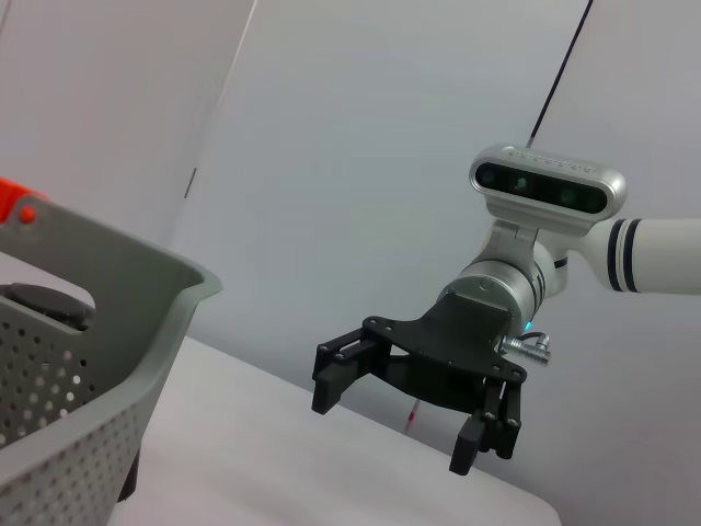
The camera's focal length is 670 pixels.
point <26, 23> distance to camera = 52.6 centimetres
point <330, 116> to point <686, 506> straight line = 64.2 centimetres
depth to point <290, 368> = 88.2 centimetres
point <128, 489> z distance from camera = 43.2 centimetres
